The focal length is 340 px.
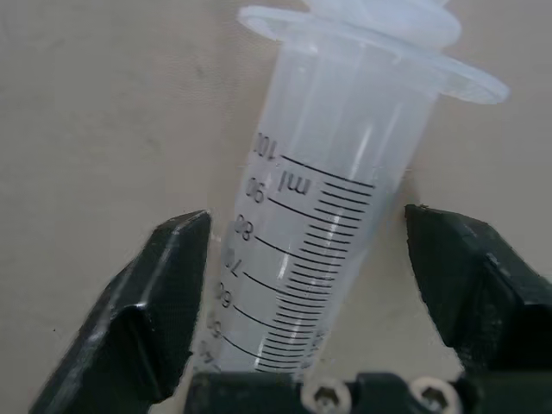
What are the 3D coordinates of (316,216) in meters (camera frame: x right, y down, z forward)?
(0.010, 0.003, 0.079)

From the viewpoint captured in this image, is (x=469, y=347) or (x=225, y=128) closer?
(x=469, y=347)

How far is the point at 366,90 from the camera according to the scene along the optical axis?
7.1cm

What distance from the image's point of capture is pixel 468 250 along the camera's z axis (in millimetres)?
69

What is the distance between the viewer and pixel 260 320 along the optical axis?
3.55 inches

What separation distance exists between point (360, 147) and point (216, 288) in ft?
0.186

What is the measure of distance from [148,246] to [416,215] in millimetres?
68

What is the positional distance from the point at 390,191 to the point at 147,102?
7.4cm

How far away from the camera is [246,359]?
0.095 meters

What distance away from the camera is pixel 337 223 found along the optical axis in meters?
0.080

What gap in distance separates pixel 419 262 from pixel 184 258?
0.061 meters

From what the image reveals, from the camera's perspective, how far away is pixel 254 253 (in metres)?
0.085

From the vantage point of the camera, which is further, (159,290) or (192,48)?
(192,48)

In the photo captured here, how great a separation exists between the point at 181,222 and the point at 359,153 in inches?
1.82

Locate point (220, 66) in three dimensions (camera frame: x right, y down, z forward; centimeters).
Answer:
(-1.5, -4.0, 9.8)

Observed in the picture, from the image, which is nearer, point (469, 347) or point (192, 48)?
point (469, 347)

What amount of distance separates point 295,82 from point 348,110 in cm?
1.4

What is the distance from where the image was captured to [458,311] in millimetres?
71

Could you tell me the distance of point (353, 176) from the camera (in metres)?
0.076

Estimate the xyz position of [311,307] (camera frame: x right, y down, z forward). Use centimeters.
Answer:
(1.0, 2.7, 8.9)

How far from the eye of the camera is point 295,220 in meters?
0.079
